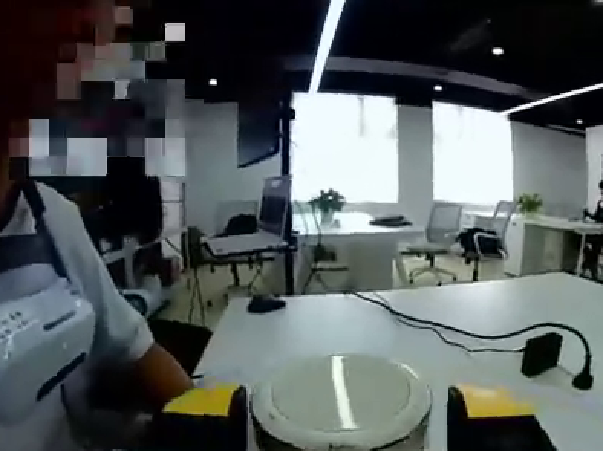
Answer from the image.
8 meters: is the spot at pixel (352, 75) farther than that from the camera?
No
What is the distance between the camera and the spot at pixel (513, 103)? (Unit: meters)
It's about 4.65 meters away.
How distant is the spot at pixel (467, 292) from the spot at pixel (352, 75)? (Unit: meters)
I get 4.71 meters.
how far the spot at pixel (175, 97) from the spot at pixel (473, 321)
(Unit: meters)
The distance is about 3.65 meters.
Please identify which of the spot at pixel (175, 97) and the spot at pixel (516, 164) is nearest the camera.
The spot at pixel (175, 97), it seems.
